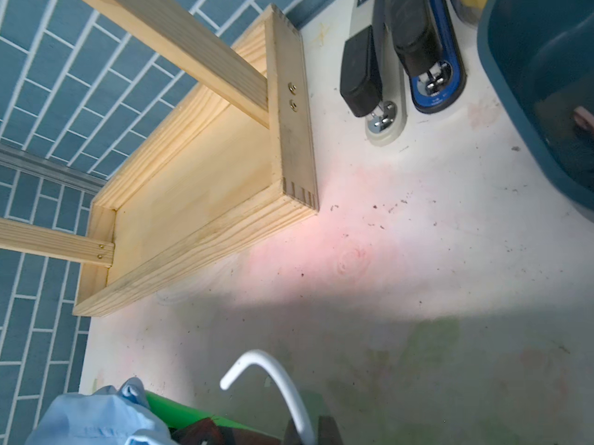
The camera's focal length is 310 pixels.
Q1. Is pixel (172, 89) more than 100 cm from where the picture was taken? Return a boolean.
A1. false

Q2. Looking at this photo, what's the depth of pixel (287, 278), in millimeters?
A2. 322

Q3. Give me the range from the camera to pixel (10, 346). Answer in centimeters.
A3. 63.2

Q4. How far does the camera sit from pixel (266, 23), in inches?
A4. 15.0

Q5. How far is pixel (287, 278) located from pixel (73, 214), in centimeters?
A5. 71.0

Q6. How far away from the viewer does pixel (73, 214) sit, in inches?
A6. 30.8

